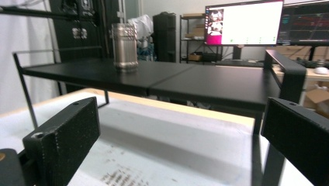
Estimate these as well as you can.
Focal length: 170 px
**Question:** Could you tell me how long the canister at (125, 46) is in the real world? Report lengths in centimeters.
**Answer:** 7.6

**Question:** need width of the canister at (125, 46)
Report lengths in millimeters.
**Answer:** 38

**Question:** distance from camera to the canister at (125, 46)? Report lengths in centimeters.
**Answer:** 27.9

